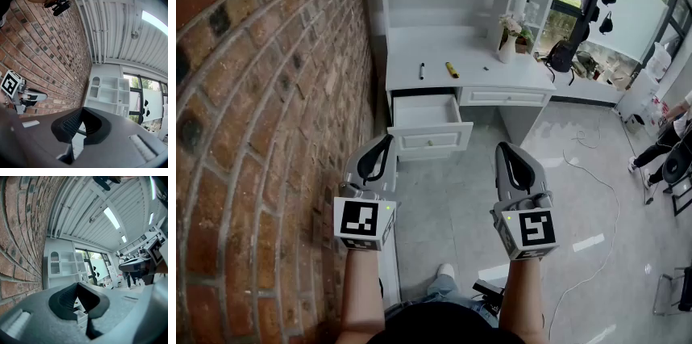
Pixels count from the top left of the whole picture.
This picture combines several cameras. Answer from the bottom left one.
How far is it from the point at (x=47, y=259) over to the point at (x=65, y=247)?
A. 0.5 m
B. 0.8 m
Answer:
B. 0.8 m
How far is it from the point at (x=53, y=263) over to the point at (x=111, y=229)?
A. 1.1 m
B. 3.0 m
C. 1.8 m
D. 4.8 m
Answer:
B. 3.0 m
How far is it from the point at (x=99, y=238) over to the point at (x=95, y=260)?
A. 1.3 m
B. 0.7 m
Answer:
A. 1.3 m
